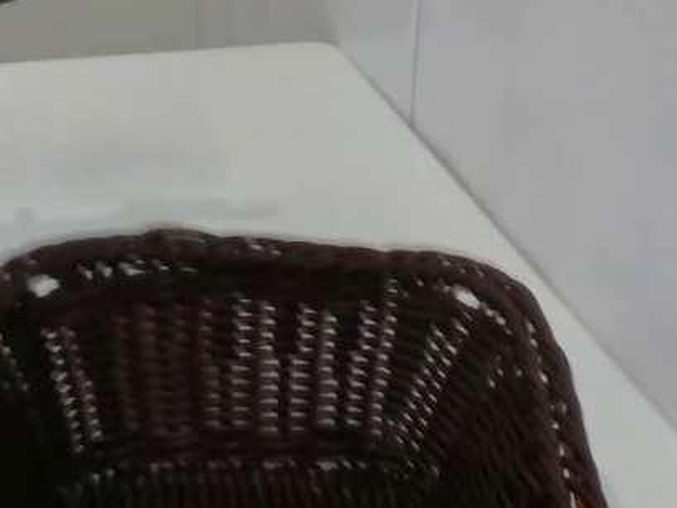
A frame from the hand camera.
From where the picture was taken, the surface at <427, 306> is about 47 centimetres away.
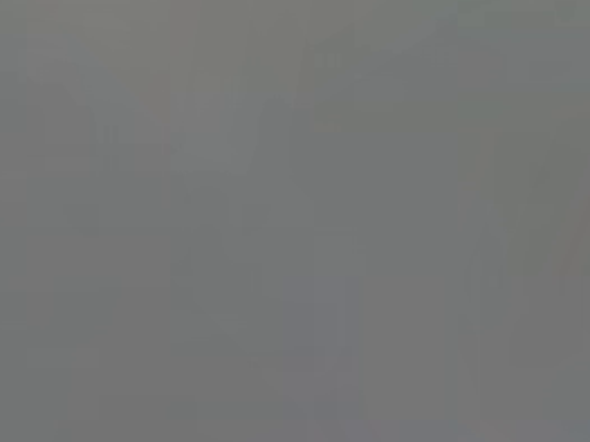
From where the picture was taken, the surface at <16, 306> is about 34 centimetres away.
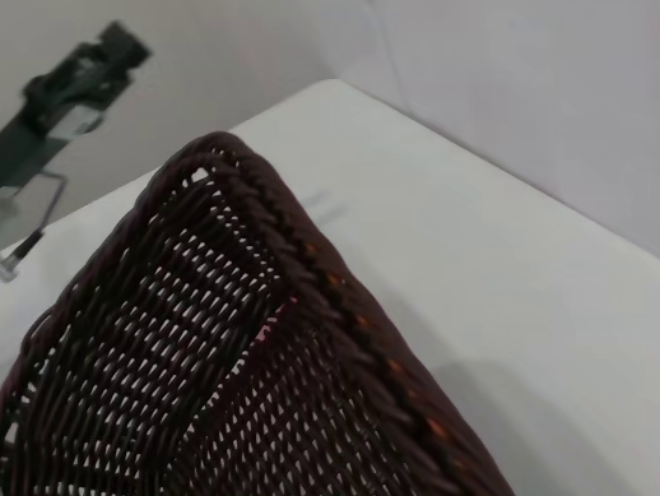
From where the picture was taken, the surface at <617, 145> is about 51 centimetres away.
